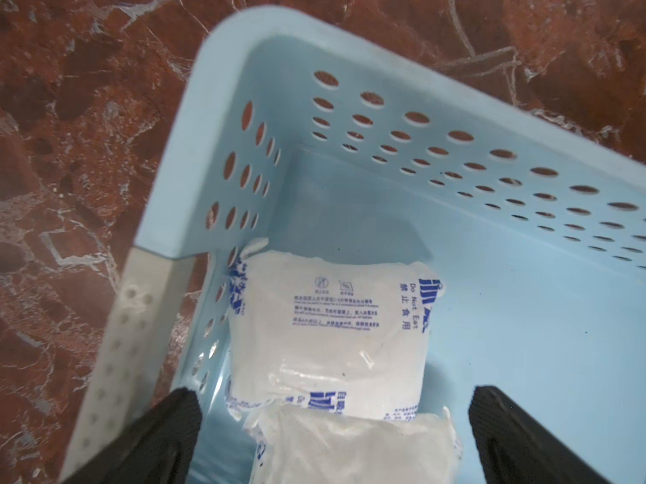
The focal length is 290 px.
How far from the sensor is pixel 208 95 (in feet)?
0.224

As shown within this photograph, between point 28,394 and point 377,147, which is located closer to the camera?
point 377,147

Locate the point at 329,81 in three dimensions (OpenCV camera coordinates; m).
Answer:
(0.002, -0.044, 0.084)

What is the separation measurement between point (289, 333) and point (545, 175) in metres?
0.105

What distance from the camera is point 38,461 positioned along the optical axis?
0.157 meters

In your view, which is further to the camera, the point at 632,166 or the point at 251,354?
the point at 251,354

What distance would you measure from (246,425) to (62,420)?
4.21 inches

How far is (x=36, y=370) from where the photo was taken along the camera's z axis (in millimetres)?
154

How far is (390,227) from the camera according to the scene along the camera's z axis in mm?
154

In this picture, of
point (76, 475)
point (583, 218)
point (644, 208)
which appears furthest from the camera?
point (583, 218)

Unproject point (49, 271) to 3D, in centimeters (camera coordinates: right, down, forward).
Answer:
(-13.8, 1.4, 15.1)

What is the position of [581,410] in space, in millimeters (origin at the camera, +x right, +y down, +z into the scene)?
(154, 93, 164)

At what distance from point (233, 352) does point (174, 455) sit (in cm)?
4.0

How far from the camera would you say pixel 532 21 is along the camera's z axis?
0.154 meters

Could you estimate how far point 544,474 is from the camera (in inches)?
2.41

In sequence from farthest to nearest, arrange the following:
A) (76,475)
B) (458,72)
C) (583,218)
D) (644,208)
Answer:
(458,72) → (583,218) → (644,208) → (76,475)

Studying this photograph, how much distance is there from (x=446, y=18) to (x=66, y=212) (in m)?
0.220

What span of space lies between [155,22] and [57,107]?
6.3 cm

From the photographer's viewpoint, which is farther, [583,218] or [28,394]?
[28,394]

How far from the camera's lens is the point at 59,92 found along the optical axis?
0.147 meters

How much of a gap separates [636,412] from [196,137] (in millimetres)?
268

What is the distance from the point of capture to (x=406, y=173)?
0.135 meters

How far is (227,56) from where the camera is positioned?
0.068 metres
